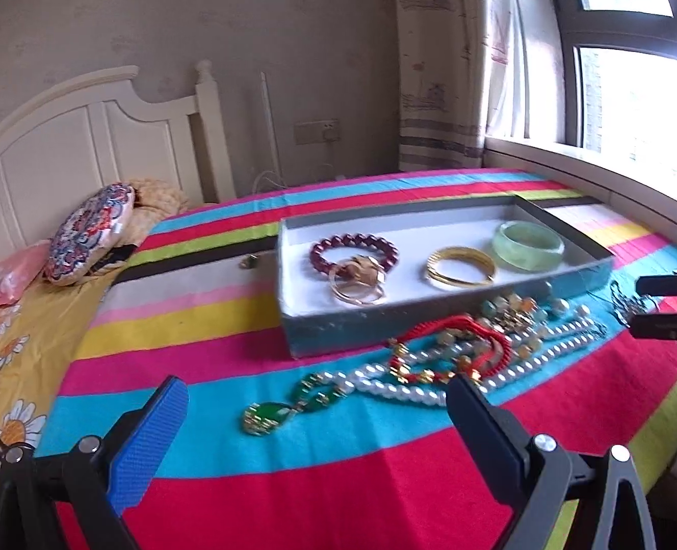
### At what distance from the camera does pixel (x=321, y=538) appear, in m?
0.094 meters

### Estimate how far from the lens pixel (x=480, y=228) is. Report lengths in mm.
331 millimeters

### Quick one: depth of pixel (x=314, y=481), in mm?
119 millimeters

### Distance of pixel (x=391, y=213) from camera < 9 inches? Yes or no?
No

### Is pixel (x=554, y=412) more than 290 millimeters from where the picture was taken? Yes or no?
No

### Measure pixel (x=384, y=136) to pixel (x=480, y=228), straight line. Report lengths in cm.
101.1 centimeters

